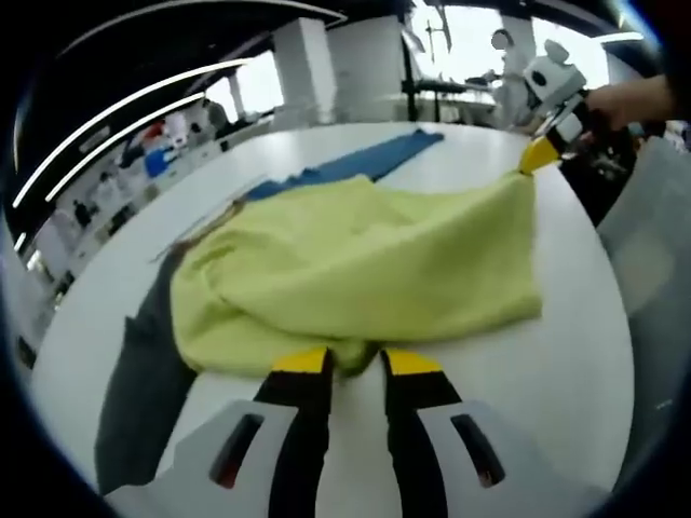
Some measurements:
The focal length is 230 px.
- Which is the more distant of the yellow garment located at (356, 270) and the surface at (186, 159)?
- I'd go with the surface at (186, 159).
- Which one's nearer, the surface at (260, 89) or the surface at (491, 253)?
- The surface at (491, 253) is nearer.
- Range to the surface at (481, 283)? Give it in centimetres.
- It's about 13.7 centimeters away.
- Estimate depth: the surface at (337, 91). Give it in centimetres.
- Its depth is about 384.9 centimeters.
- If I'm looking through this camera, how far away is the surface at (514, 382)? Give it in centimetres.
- I'd estimate 9.3 centimeters.
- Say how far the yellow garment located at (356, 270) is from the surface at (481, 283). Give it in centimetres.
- Just about 8.4 centimeters.
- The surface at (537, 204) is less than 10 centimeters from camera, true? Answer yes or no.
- No.
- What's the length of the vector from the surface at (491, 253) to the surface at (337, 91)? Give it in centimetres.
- 501.9 centimeters or so.
